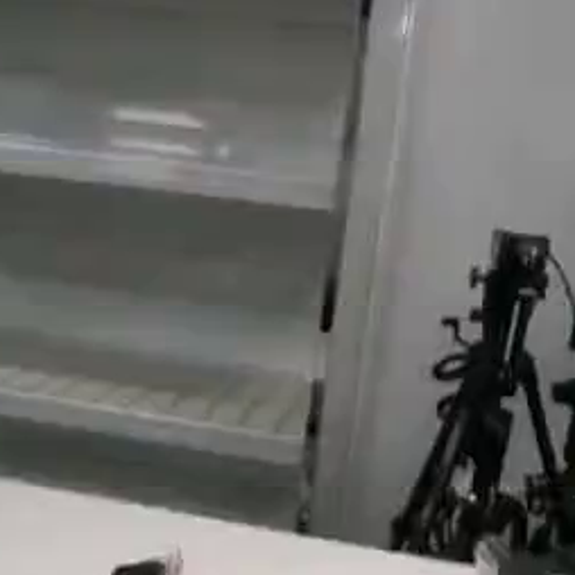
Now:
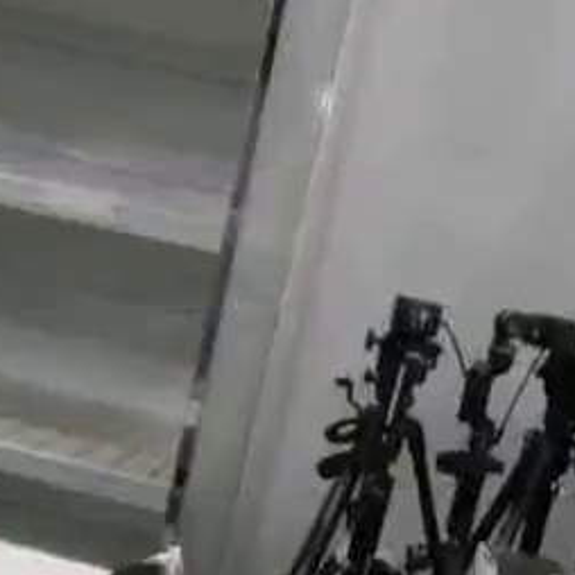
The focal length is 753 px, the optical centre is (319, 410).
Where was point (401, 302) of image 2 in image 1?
[507, 239]
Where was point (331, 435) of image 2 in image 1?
[438, 373]
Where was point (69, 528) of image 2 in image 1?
[191, 483]
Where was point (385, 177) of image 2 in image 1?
[467, 105]
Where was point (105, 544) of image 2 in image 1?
[227, 495]
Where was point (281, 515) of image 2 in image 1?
[389, 453]
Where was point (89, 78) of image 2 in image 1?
[163, 40]
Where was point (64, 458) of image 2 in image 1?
[194, 421]
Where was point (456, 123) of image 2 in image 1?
[536, 38]
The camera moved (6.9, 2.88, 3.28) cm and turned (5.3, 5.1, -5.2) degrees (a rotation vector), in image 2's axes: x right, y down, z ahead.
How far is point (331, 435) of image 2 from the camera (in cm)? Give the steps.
Match in image 1: (438, 373)
Lens distortion: small
Corrected for the turn = (438, 373) rotated by (-5.3, -5.1, 5.2) degrees = (370, 450)
Shift in x = 370 - 331 = 39 px
Pixels from centre = 370 - 319 = 51 px
Depth = (focal length · move right - pixels from centre · move ahead) / shift = (753 · 6.9 - 51 · 3.28) / 39 = (5195.7 - 167.28) / 39 = 5028.42 / 39 = 128.9 cm
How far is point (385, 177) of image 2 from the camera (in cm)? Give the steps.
Match in image 1: (467, 105)
Lens distortion: small
Corrected for the turn = (467, 105) rotated by (-5.3, -5.1, 5.2) degrees = (418, 198)
Shift in x = 418 - 385 = 33 px
Pixels from centre = 418 - 319 = 99 px
Depth = (focal length · move right - pixels from centre · move ahead) / shift = (753 · 6.9 - 99 · 3.28) / 33 = (5195.7 - 324.72) / 33 = 4870.98 / 33 = 147.6 cm
